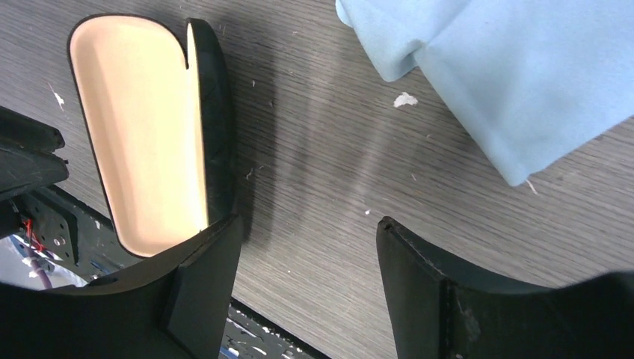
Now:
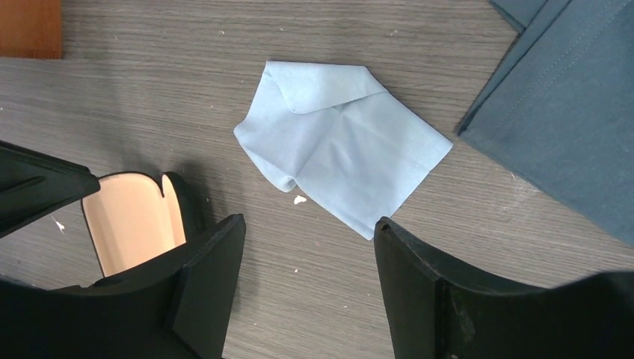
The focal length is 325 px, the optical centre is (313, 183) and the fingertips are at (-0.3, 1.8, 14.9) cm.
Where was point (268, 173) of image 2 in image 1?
[373, 36]
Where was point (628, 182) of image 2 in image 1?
out of view
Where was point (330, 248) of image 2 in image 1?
[434, 188]
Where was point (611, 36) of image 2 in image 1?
out of view
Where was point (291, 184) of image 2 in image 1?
[406, 64]
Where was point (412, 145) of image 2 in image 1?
out of view
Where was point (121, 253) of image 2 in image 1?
[124, 146]
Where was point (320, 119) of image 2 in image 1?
out of view
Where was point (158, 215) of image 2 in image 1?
[177, 96]
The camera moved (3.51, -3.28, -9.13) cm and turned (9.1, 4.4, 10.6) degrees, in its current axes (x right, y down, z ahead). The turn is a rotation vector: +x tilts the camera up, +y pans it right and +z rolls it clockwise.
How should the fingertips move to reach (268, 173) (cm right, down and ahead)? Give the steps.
Same point in image 1: (373, 36)
Lens distortion: small
With the camera's turn undone = (373, 36) rotated by (-9.1, -4.4, -10.6) degrees = (323, 90)
Parallax in y = 90 − 173 = -83 px
Pixels from centre = 90 − 183 = -93 px
Depth = (focal length × move down − pixels from centre × move ahead) / parallax = (325 × (-3.28) − (-93) × (-9.13)) / (-83) = (-1066 − 849.09) / (-83) = -1915.09 / (-83) = 23.1 cm
Right of the camera = (x − centre x) × depth / focal length = (268 − 313) × 23.1 / 325 = -3.2 cm
Down from the camera = (y − centre y) × depth / focal length = (173 − 183) × 23.1 / 325 = -0.7 cm
Offset = (right, down, depth) − fingertips = (-3.2, -0.7, 23.1) − (-0.3, 1.8, 14.9) = (-2.9, -2.5, 8.2) cm
If I closed now, would that point be between the fingertips? no
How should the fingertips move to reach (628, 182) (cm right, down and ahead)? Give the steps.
Same point in image 1: out of view, so can't triangulate
Depth ≈ 17.6 cm
Right of the camera ≈ 17.3 cm
Down from the camera ≈ 0.0 cm
Offset = (right, down, depth) − fingertips = (17.3, 0.0, 17.6) − (-0.3, 1.8, 14.9) = (17.6, -1.8, 2.7) cm
If I closed now, would that point be between the fingertips? no
